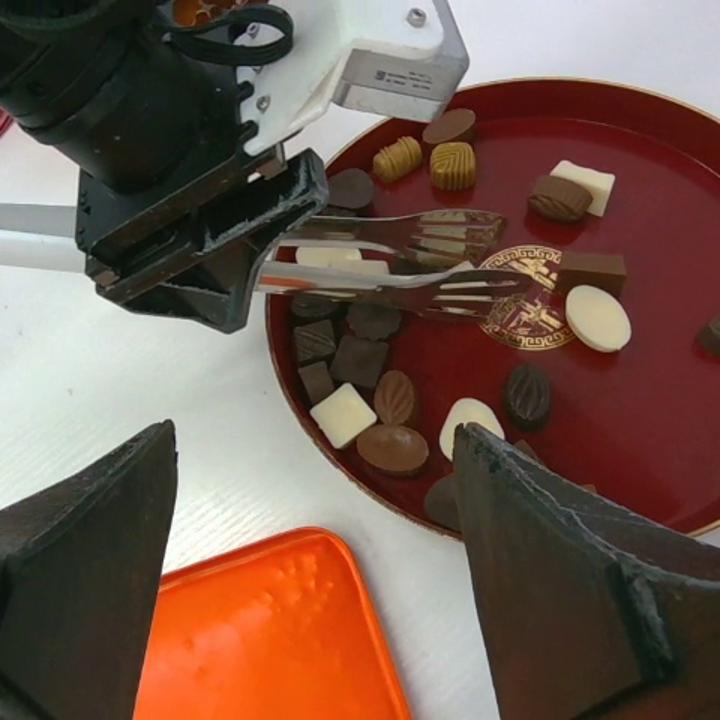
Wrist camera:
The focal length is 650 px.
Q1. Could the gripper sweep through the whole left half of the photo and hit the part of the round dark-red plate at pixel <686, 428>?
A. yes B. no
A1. B

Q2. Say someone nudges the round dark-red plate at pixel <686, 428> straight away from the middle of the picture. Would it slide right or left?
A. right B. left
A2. A

